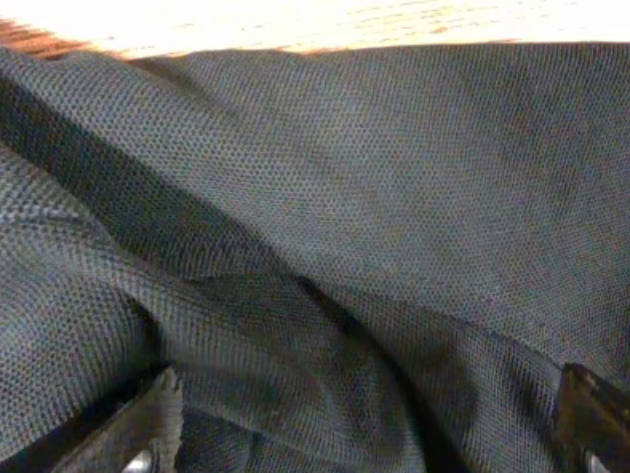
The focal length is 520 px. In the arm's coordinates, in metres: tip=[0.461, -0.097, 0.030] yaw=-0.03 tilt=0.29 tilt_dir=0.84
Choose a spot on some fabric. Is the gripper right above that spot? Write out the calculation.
Fabric: pixel (366, 230)
Spot straight below the gripper: (345, 316)
Gap right in the picture ≈ 0.005 m
Gap up in the picture ≈ 0.021 m
Picture right, in the arm's axes = (cos(yaw), sin(yaw)) = (cos(-0.03), sin(-0.03)) = (1.000, -0.030)
Picture up, in the arm's axes = (-sin(yaw), cos(yaw)) = (0.030, 1.000)
Move = gap right × picture right + gap up × picture up = 0.005 × (1.000, -0.030) + 0.021 × (0.030, 1.000) = (0.006, 0.021) m
Target = tip + move = (0.461, -0.097) + (0.006, 0.021) = (0.467, -0.076) m
Distance to move = √(0.006² + 0.021²) = 0.022 m
Lined up (within 0.02 m)? 0.022 ≥ 0.02, so no
